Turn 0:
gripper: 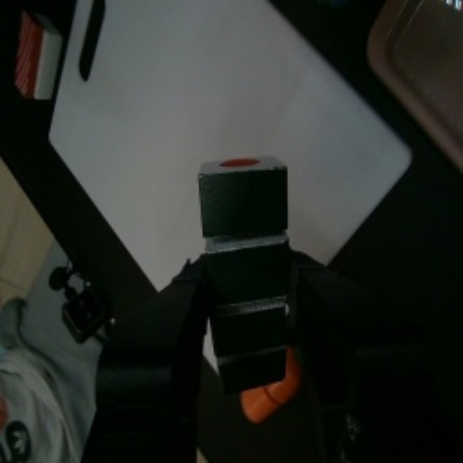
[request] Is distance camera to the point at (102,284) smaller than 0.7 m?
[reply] yes
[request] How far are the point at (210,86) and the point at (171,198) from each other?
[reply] 0.107 m
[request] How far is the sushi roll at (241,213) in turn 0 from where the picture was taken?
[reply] 0.118 m
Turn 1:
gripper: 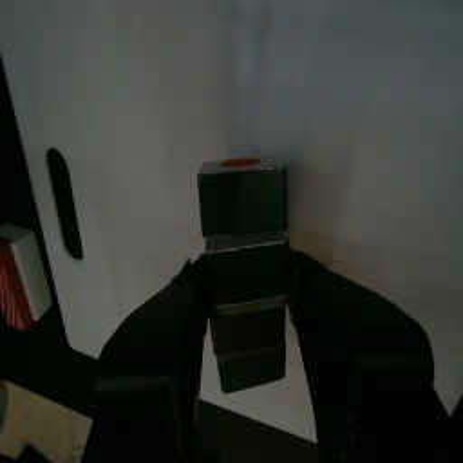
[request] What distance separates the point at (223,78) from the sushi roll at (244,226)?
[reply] 0.078 m
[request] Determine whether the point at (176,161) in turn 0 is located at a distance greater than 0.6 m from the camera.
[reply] no
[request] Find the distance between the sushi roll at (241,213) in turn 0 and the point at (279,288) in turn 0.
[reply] 0.030 m
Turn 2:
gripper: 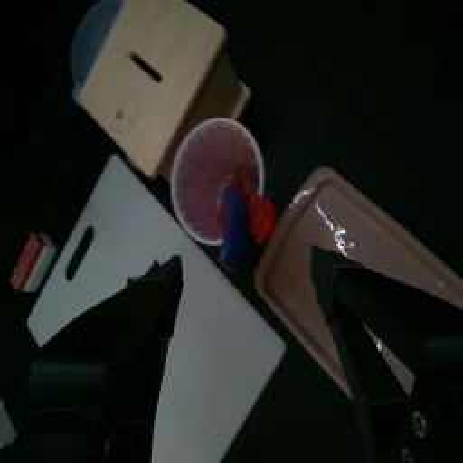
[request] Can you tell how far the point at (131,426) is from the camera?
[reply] 0.098 m
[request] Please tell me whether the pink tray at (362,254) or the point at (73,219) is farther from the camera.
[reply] the point at (73,219)
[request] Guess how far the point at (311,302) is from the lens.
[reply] 0.350 m
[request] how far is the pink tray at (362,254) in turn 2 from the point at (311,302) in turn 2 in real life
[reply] 0.075 m
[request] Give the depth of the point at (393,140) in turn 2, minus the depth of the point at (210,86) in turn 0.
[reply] 0.058 m
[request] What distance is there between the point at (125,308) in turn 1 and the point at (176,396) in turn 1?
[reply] 0.207 m
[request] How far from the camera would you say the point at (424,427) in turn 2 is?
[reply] 0.073 m
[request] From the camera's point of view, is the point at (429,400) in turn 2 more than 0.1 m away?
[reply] no
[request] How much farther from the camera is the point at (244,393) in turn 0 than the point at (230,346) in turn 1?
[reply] 0.161 m
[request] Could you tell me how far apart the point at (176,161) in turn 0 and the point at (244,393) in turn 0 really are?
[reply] 0.203 m
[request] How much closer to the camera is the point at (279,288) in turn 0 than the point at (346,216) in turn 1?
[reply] 0.050 m
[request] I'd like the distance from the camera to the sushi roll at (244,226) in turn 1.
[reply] 0.124 m
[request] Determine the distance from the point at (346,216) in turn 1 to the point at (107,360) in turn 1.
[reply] 0.147 m
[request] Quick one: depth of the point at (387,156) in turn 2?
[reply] 0.343 m
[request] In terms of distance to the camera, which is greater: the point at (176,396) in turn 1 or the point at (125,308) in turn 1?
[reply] the point at (125,308) in turn 1
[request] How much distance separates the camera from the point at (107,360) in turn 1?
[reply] 0.071 m
